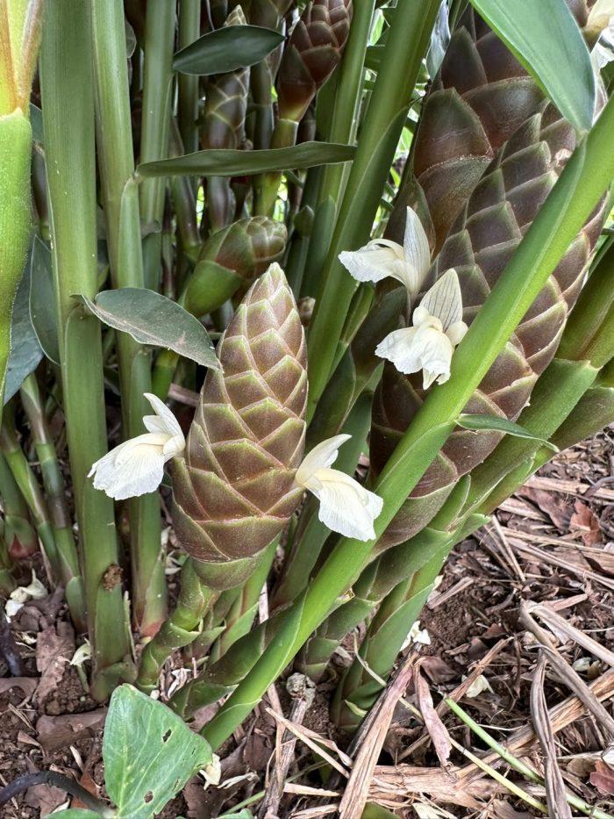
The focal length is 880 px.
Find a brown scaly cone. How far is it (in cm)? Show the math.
Pixel: (476, 282)
Edge pixels: (399, 542), (560, 117)
Size in the image = √((560 - 399)² + (542 - 117)²) = 454 px
True size ≈ 17.1 cm
Depth = focal length × true size / size in the image = 880 × 17.1 / 454 = 33.1 cm
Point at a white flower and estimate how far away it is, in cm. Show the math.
Pixel: (429, 334)
Edge pixels: (409, 372), (458, 277)
Size in the image = √((458 - 409)² + (372 - 277)²) = 107 px
True size ≈ 3.8 cm
Depth = focal length × true size / size in the image = 880 × 3.8 / 107 = 31.3 cm
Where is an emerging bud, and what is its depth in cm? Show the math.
Pixel: (244, 438)
Edge pixels: (215, 585), (278, 267)
Size in the image = √((278 - 215)² + (585 - 267)²) = 324 px
True size ≈ 12.4 cm
Depth = focal length × true size / size in the image = 880 × 12.4 / 324 = 33.7 cm
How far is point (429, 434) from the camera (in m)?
0.320
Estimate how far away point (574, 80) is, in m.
0.265
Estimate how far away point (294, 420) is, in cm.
33.4
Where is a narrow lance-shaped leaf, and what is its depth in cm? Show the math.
Pixel: (249, 160)
Edge pixels: (137, 170), (354, 151)
Size in the image = √((354 - 137)² + (170 - 151)²) = 218 px
True size ≈ 9.5 cm
Depth = focal length × true size / size in the image = 880 × 9.5 / 218 = 38.3 cm
